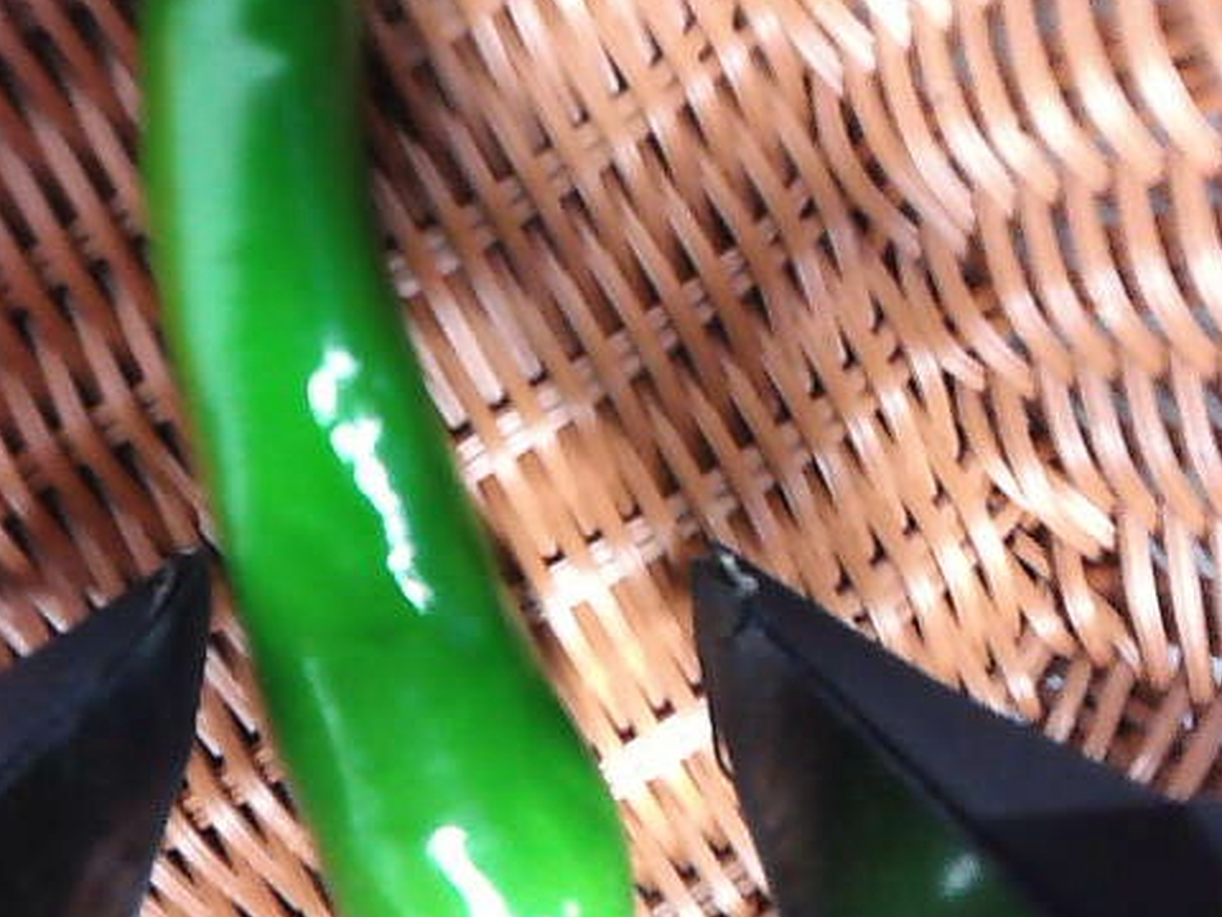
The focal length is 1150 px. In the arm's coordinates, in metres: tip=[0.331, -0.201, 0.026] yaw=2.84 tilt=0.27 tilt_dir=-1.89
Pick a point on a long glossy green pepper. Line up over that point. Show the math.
Long glossy green pepper: at (454, 798)
Going straight down, the gripper lands at: (453, 586)
Gap right in the image ~ 0.000 m
Gap up in the image ~ -0.014 m
Image right, in the arm's axes = (cos(yaw), sin(yaw)) = (cos(2.84), sin(2.84)) = (-0.955, 0.297)
Image up, in the arm's axes = (-sin(yaw), cos(yaw)) = (-0.297, -0.955)
Move = gap right * image right + gap up * image up = 0.000 * (-0.955, 0.297) + (-0.014) * (-0.297, -0.955) = (0.004, 0.013) m
Goal = tip + move = (0.331, -0.201) + (0.004, 0.013) = (0.335, -0.188) m
Distance to move = sqrt(0.004**2 + 0.013**2) = 0.014 m
Lined up before moving (within 0.02 m)? 0.014 < 0.02, so yes
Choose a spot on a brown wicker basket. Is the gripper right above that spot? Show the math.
Brown wicker basket: at (810, 70)
Going straight down, the gripper lands at: (453, 586)
Gap right in the image ~ 0.041 m
Gap up in the image ~ 0.059 m
Image right, in the arm's axes = (cos(yaw), sin(yaw)) = (cos(2.84), sin(2.84)) = (-0.955, 0.297)
Image up, in the arm's axes = (-sin(yaw), cos(yaw)) = (-0.297, -0.955)
Move = gap right * image right + gap up * image up = 0.041 * (-0.955, 0.297) + 0.059 * (-0.297, -0.955) = (-0.057, -0.044) m
Goal = tip + move = (0.331, -0.201) + (-0.057, -0.044) = (0.274, -0.245) m
Distance to move = sqrt((-0.057)**2 + (-0.044)**2) = 0.072 m
Lined up (within 0.02 m)? 0.072 >= 0.02, so no
